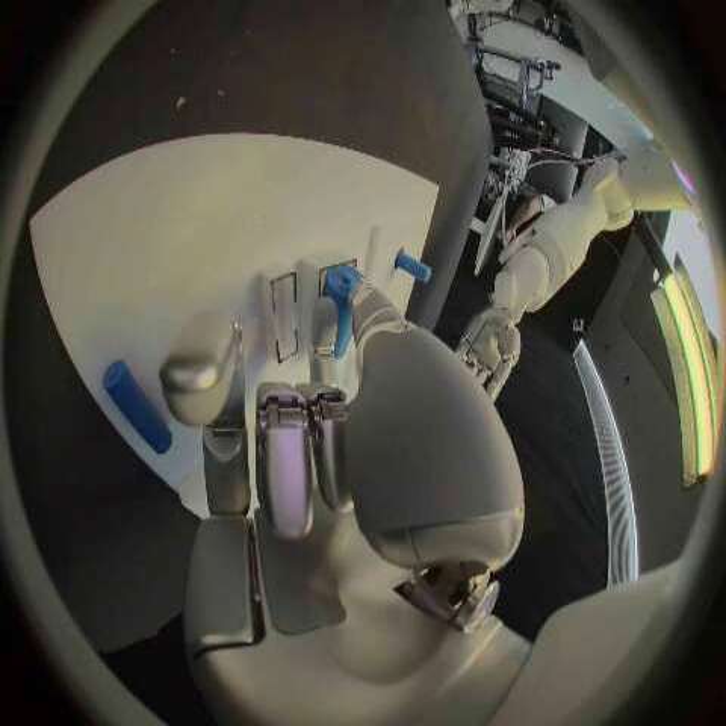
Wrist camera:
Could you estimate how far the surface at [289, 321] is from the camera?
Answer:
13.9 cm.
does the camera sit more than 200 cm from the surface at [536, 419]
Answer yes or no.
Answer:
No.
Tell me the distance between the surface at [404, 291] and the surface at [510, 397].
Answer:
122.9 cm.
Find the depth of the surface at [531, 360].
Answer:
140.9 cm.
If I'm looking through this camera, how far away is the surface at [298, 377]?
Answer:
19.3 cm.
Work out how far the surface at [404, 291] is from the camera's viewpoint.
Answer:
31.8 cm.
